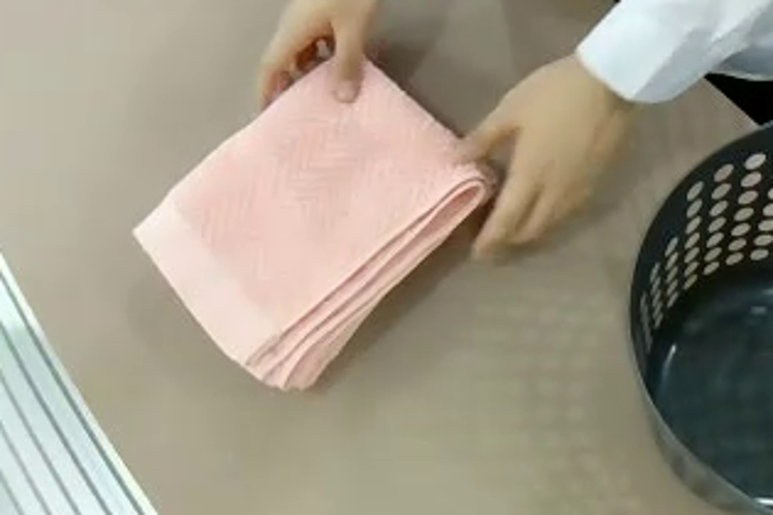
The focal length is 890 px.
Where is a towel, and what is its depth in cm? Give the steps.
Position in the image: (305, 217)
Opposite edges: (205, 327), (414, 103)
Size in the image = sqrt((414 - 205)^2 + (327 - 103)^2) = 306 px
Real size: about 24.1 cm
Depth = focal length * real size / size in the image = 890 * 24.1 / 306 = 70.1 cm
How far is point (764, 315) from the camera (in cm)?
68.5
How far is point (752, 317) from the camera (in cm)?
68.5
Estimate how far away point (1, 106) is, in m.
0.81
